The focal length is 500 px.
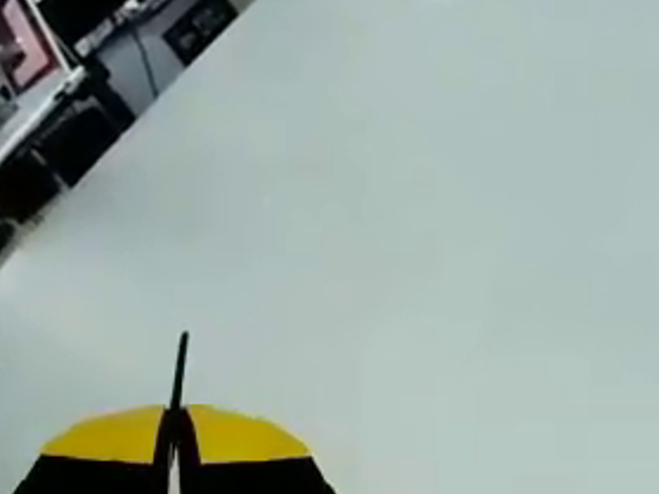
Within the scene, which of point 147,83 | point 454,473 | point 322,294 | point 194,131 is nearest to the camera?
point 454,473

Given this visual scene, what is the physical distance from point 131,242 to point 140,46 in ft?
5.631

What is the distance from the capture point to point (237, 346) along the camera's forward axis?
0.259 m

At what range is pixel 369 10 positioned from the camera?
1.688 ft

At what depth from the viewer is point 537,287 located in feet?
0.646

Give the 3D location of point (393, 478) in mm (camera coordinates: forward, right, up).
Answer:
(171, 28, -85)

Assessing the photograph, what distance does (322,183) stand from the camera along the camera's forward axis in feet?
1.083

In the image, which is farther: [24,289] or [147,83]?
[147,83]

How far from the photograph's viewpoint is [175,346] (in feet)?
0.922

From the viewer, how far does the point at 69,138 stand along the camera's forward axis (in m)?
2.307

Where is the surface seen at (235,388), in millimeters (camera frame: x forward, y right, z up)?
(238, -43, -71)

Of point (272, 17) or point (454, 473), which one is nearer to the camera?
point (454, 473)

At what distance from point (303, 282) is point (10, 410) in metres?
0.242

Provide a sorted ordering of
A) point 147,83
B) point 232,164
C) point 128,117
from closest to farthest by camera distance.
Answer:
1. point 232,164
2. point 128,117
3. point 147,83

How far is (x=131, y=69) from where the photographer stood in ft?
6.255

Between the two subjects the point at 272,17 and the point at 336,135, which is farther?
the point at 272,17

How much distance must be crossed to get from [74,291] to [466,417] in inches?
13.75

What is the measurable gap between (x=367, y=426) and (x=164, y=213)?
11.57 inches

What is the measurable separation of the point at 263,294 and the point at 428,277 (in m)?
0.097

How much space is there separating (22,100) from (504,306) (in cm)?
95.8

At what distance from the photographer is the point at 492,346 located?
19.0cm

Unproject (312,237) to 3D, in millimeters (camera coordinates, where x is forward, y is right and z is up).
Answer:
(295, -10, 5)

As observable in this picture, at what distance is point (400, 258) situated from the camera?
249 mm
